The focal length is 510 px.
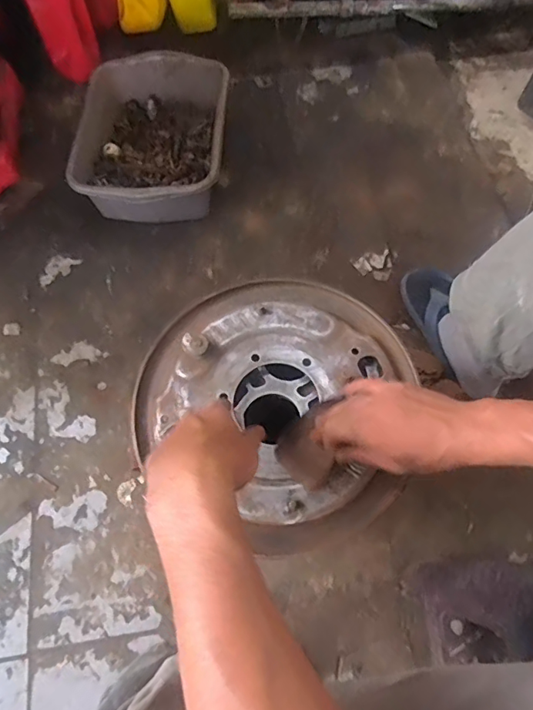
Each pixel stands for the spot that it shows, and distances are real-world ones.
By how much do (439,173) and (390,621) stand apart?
0.825 m

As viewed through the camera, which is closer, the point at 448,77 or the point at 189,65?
the point at 189,65

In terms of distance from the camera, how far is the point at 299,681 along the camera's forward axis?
0.779 ft

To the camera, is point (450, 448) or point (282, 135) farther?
point (282, 135)

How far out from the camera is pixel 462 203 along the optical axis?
1.009 metres

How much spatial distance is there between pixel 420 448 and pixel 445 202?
0.725m

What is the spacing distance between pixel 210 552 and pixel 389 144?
999 mm

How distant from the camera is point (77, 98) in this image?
110.7 centimetres

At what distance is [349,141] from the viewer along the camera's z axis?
1062 mm

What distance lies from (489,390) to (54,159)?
91.1cm

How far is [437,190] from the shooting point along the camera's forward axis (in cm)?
101.8

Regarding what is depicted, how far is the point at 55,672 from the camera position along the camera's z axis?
67.8 cm

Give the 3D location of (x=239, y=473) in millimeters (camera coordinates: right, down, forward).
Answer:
(-17, 76, 327)

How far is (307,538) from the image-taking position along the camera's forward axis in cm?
49.4

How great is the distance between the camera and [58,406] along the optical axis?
82.8 centimetres

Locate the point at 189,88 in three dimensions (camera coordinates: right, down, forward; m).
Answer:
(-0.150, -0.524, 1.003)

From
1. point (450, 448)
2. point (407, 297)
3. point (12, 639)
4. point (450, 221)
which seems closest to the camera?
point (450, 448)

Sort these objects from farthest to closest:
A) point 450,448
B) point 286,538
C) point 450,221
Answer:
point 450,221
point 286,538
point 450,448

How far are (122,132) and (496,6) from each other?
0.838m

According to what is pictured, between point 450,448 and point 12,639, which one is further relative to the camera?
point 12,639

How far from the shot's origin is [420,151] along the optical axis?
1.051m

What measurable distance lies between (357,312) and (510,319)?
17.7 centimetres

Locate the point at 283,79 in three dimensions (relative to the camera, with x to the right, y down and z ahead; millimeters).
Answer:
(37, -608, 1127)
